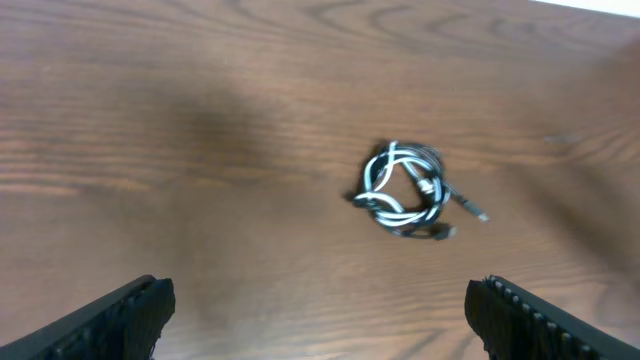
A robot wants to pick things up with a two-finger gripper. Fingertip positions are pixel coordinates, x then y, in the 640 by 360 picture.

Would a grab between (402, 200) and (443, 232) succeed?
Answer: Yes

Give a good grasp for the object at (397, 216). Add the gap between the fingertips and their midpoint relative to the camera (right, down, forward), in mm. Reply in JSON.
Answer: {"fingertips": [[405, 183], [443, 216]], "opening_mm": 62, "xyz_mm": [124, 24, 396]}

